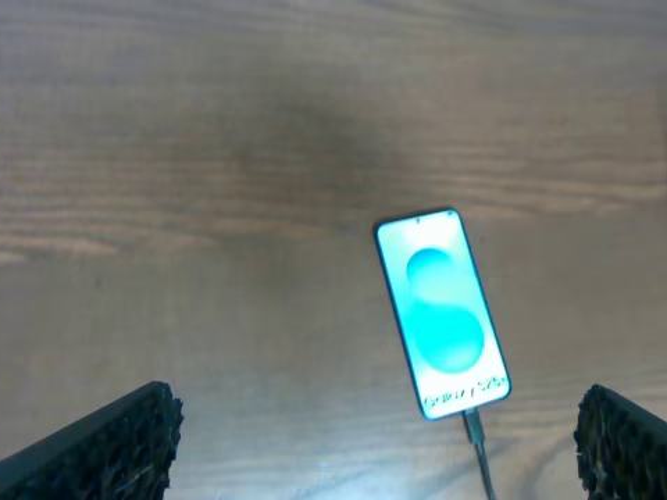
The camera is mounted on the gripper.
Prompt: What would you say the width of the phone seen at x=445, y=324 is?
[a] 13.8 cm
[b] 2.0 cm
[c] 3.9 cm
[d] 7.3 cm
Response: [d] 7.3 cm

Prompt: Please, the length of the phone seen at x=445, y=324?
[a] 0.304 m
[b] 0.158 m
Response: [b] 0.158 m

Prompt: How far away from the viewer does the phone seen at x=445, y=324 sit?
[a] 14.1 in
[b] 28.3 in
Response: [a] 14.1 in

